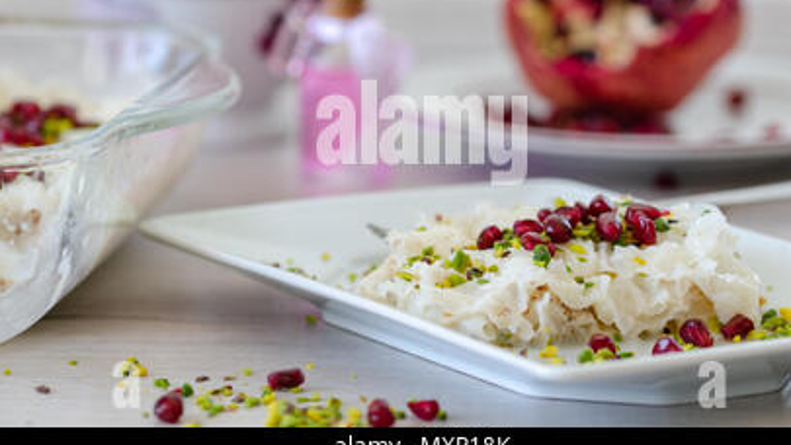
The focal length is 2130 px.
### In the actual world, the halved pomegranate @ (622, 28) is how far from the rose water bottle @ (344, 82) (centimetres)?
Around 12.6 cm.

